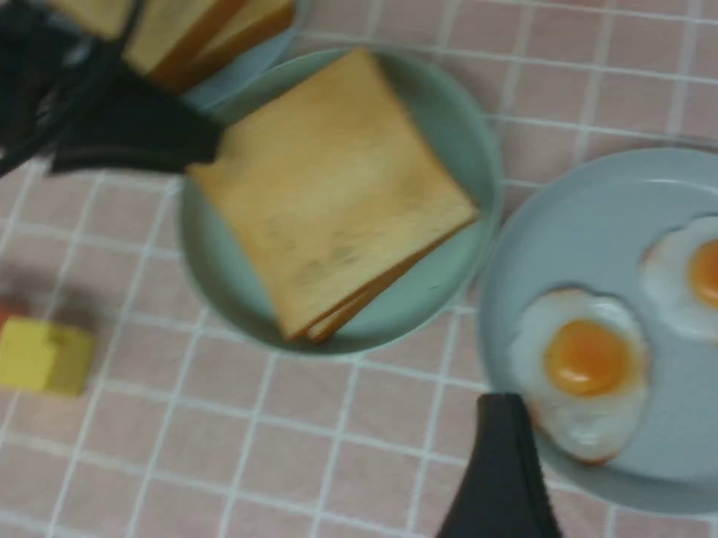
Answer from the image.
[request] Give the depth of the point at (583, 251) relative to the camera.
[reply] The camera is 36.7 cm from the point at (583, 251).
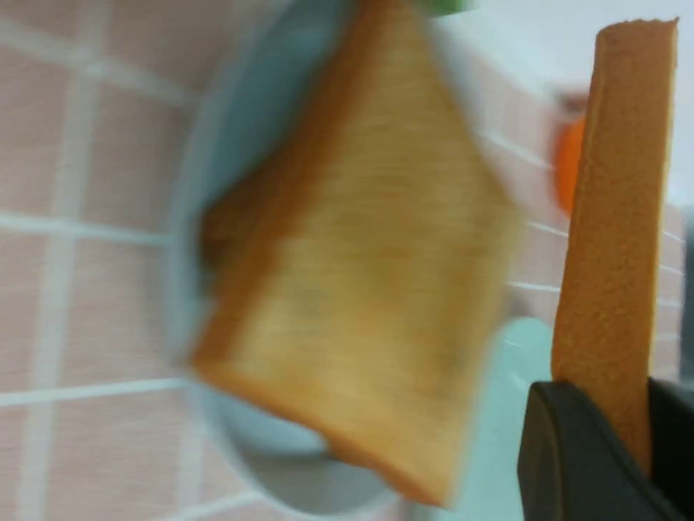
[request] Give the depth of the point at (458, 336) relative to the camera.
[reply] The camera is 23.7 cm from the point at (458, 336).
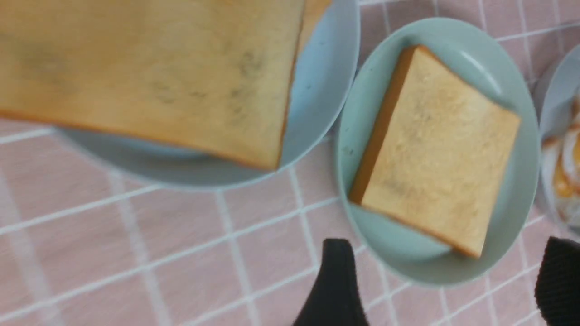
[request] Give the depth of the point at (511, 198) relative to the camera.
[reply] The camera is 32.7 cm from the point at (511, 198).
